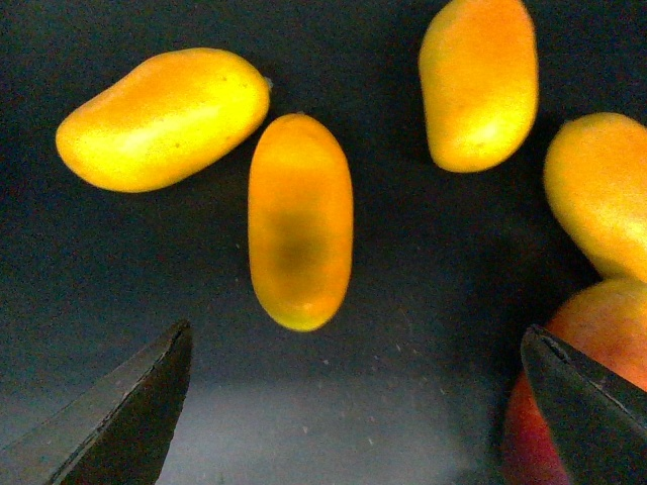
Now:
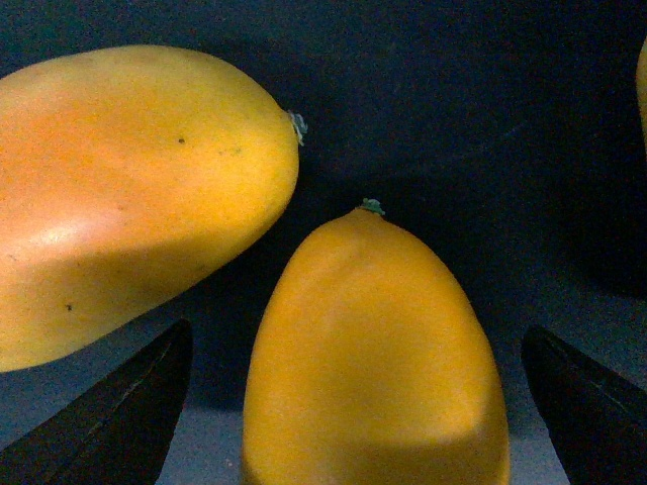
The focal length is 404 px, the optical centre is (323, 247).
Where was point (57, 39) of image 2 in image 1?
hidden
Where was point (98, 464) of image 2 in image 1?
on the gripper
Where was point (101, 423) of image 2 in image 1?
on the gripper
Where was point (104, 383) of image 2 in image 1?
on the gripper
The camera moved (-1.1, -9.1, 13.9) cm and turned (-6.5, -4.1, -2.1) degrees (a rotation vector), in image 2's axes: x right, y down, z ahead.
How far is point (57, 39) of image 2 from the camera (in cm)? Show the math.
In image 1: hidden, so can't triangulate
Estimated depth ≈ 12.7 cm
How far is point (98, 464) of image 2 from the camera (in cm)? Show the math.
In image 1: it moves with the camera, so can't triangulate
Estimated depth ≈ 6.4 cm
